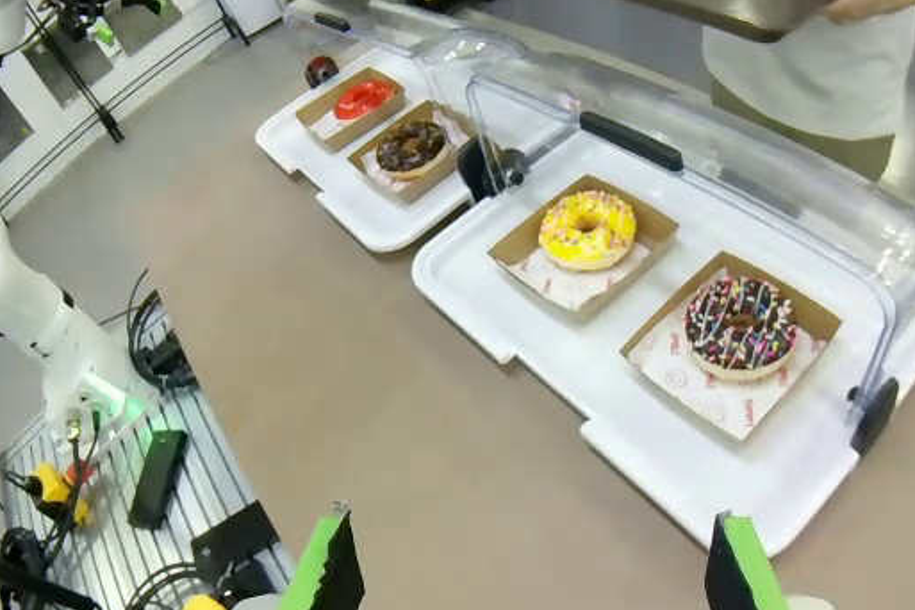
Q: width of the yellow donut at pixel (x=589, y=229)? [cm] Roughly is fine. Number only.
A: 9
